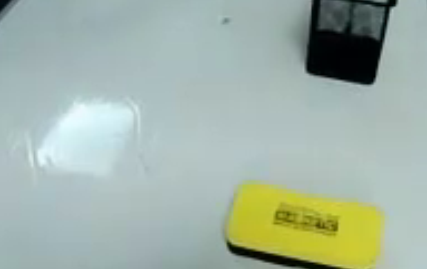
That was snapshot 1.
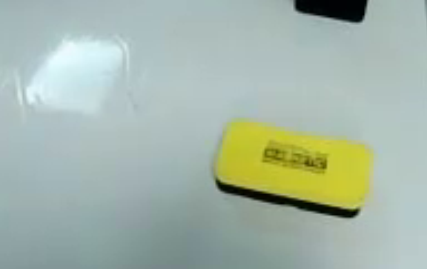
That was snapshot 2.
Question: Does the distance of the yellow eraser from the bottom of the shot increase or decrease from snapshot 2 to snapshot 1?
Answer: Decrease

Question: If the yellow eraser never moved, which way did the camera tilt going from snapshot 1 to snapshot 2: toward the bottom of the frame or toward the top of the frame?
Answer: Toward the bottom of the frame

